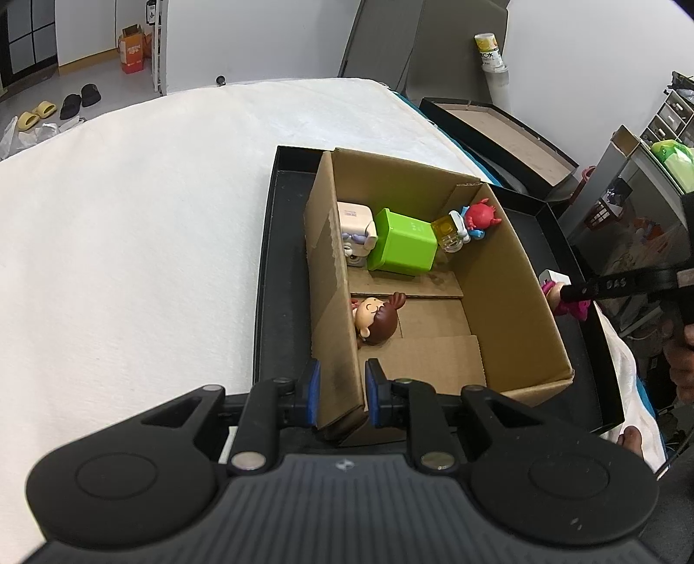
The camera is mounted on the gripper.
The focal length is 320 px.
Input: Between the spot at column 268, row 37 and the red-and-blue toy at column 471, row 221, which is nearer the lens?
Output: the red-and-blue toy at column 471, row 221
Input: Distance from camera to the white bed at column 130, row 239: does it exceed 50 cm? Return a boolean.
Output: false
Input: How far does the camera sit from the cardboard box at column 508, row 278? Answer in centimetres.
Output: 24.8 cm
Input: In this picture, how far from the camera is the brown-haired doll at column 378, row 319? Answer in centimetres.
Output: 23.7 cm
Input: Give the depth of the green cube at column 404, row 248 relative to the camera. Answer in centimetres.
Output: 27.1 cm
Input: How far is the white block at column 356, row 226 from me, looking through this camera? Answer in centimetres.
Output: 26.3 cm
